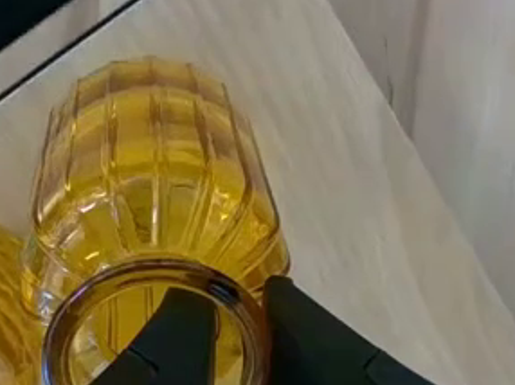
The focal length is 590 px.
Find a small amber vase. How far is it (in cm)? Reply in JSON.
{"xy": [155, 213], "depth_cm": 10.2}
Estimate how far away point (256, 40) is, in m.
0.201
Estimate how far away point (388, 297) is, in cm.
22.8
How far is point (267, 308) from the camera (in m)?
0.093
